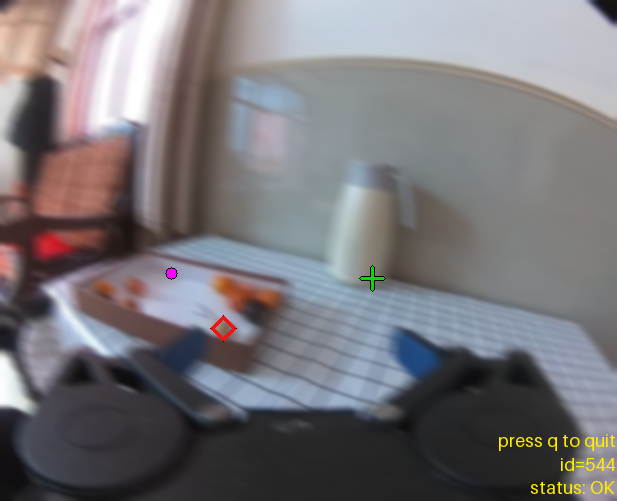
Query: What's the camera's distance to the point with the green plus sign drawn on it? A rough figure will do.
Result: 0.62 m
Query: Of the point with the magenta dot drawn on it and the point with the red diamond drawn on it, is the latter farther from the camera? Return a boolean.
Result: False
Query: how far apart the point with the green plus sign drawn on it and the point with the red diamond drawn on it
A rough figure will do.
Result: 0.36 m
